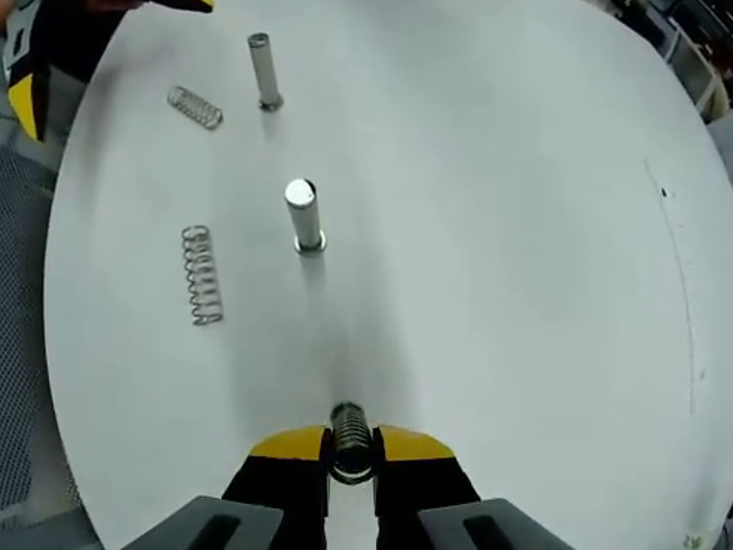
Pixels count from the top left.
**Question:** Let me know the depth of the held spring seen at column 353, row 442. (Unit: m) Tell me briefly.
**Answer:** Depth: 0.11 m.

**Question:** Compare point column 394, row 366 with point column 244, row 113: which one is closer to the camera? Tell me briefly.
**Answer:** Point column 394, row 366 is closest.

**Question:** Checking: how far is point column 336, row 342 from my camera right now? (Unit: m) Tell me briefly.
**Answer:** It's 0.15 m away.

**Question:** How far is point column 299, row 43 from me, looking through this camera? (Unit: m) Tell me briefly.
**Answer:** Looks like 0.20 m.

